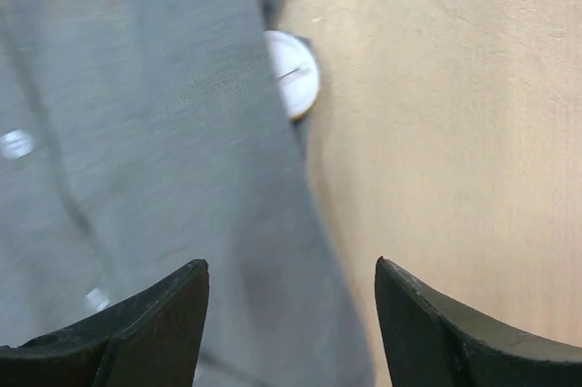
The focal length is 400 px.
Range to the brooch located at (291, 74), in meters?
0.216 m, roughly.
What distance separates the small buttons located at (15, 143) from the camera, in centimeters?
I'd say 19.1 cm.
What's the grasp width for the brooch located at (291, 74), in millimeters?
roughly 24 mm
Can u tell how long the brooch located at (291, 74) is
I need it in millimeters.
43 mm or so.
